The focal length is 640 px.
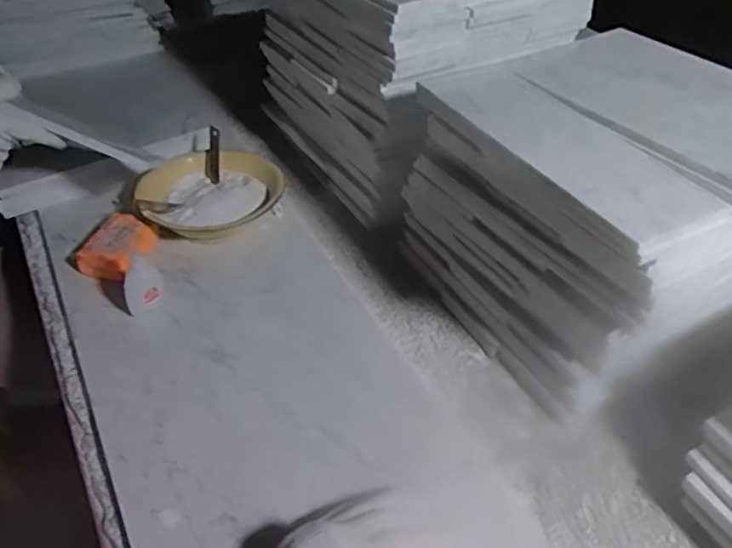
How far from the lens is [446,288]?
0.73 m

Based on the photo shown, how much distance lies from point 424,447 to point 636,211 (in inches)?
11.13

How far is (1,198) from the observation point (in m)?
0.84

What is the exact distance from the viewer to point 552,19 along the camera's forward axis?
788mm

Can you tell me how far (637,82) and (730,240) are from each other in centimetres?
20.6

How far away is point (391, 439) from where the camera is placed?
0.62m

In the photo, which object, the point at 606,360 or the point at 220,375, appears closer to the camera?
the point at 606,360

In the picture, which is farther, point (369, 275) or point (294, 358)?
point (369, 275)

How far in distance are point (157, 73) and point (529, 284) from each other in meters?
0.92

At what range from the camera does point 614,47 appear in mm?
717

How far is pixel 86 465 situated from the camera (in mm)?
600

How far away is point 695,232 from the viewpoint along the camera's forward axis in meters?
0.49

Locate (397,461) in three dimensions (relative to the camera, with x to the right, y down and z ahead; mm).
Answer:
(29, 173, 595)

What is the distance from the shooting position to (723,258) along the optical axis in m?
0.55

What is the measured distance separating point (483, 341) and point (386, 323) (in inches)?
4.41

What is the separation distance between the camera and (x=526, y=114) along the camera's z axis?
604 mm

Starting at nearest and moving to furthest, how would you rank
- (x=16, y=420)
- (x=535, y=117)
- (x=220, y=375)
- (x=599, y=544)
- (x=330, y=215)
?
(x=599, y=544) → (x=535, y=117) → (x=220, y=375) → (x=330, y=215) → (x=16, y=420)

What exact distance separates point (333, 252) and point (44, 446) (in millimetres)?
656

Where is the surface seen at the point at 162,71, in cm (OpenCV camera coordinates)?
(-39.3, -39.1, 124.6)

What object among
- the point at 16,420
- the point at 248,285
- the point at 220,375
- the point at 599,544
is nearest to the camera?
the point at 599,544

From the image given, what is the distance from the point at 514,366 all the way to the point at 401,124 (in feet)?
1.02

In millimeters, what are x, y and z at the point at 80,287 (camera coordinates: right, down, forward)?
(-346, 16, 781)

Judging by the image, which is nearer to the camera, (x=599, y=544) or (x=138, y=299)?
(x=599, y=544)
